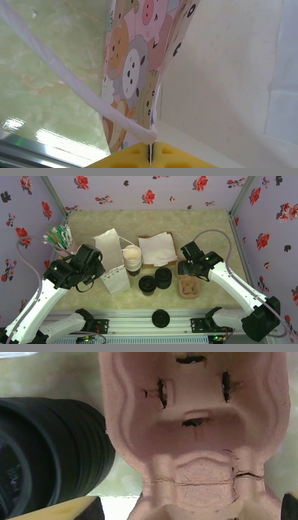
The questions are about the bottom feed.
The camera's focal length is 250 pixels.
the carrier at (x=196, y=406) depth (m) = 0.19
